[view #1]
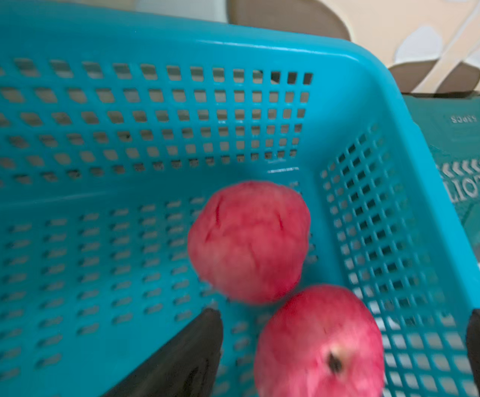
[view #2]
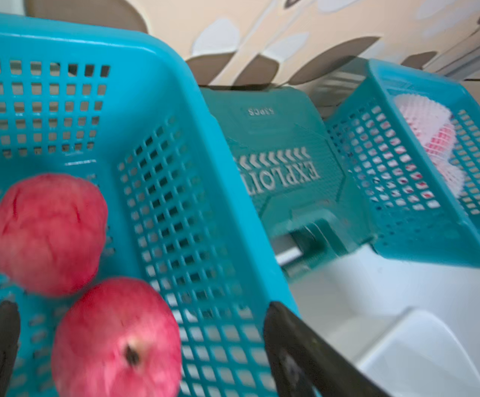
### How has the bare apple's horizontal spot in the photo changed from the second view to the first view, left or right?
Right

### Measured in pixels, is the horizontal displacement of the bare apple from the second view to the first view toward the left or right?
Right

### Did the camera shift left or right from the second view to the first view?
Left

